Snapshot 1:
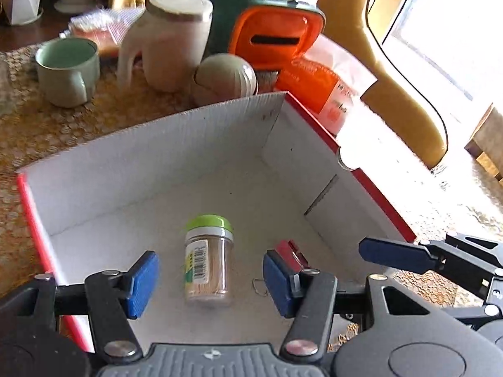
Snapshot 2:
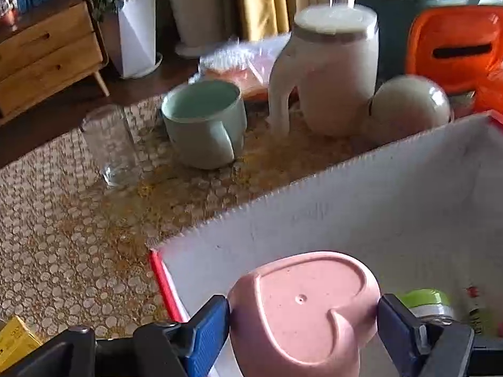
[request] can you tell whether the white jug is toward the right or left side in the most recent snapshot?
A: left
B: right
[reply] B: right
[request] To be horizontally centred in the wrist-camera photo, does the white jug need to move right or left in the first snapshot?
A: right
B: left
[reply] A: right
